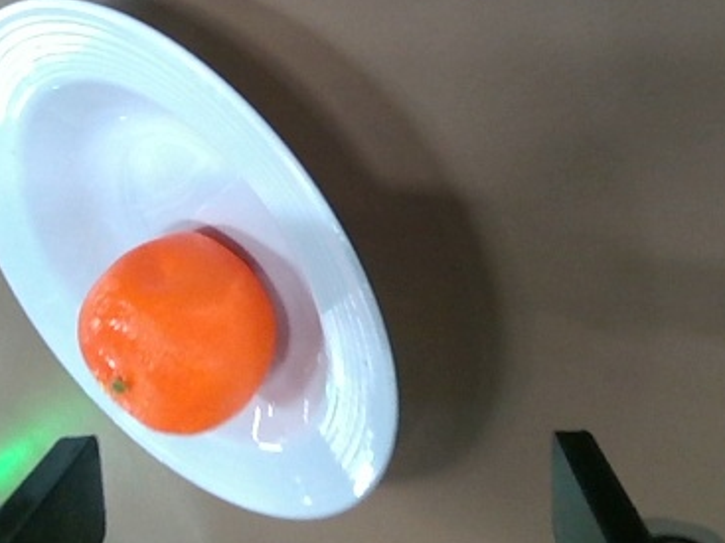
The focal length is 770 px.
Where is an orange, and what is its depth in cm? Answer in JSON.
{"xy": [174, 326], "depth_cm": 26.0}
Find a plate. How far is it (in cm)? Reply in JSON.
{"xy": [105, 143], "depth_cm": 29.8}
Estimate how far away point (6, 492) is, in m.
0.65
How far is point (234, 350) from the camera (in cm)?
27.0
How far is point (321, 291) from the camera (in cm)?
23.4
